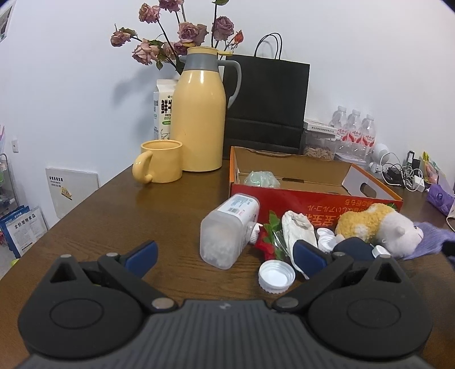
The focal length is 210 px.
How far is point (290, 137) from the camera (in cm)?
61.0
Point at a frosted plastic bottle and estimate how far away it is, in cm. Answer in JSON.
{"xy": [226, 230], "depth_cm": 22.1}
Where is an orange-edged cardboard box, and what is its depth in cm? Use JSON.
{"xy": [323, 197], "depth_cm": 29.4}
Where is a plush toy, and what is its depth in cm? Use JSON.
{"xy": [380, 223], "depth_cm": 24.7}
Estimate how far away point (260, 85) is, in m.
0.571
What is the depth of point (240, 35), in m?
0.422
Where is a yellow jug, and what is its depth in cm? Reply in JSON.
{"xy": [198, 115], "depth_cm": 47.2}
